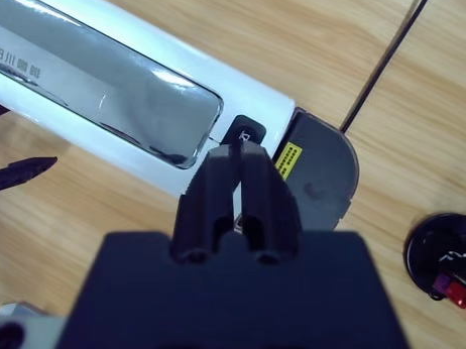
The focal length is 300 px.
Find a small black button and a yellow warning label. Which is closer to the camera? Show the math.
Small black button: at (245, 129), depth ≈ 17.3 cm
Yellow warning label: at (287, 159), depth ≈ 22.6 cm
Compare the depths: 17.3 < 22.6
Answer: small black button
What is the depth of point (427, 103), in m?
0.384
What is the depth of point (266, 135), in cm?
17.4
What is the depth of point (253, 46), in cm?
38.8
